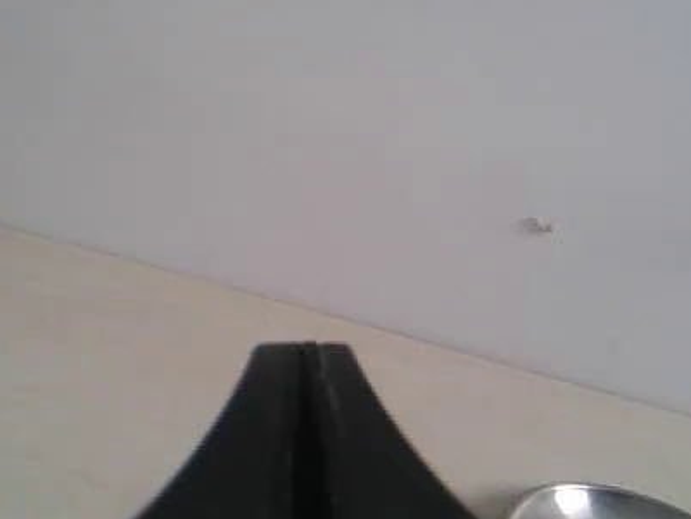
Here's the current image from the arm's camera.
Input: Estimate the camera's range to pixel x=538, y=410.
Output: about 67 centimetres
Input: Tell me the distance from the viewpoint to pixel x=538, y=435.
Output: about 64 centimetres
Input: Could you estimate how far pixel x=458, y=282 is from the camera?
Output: about 70 centimetres
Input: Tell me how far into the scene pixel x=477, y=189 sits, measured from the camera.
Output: about 67 centimetres
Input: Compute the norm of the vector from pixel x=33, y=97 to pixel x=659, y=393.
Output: about 56 centimetres
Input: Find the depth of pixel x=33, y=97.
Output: about 65 centimetres
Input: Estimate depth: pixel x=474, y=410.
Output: about 65 centimetres
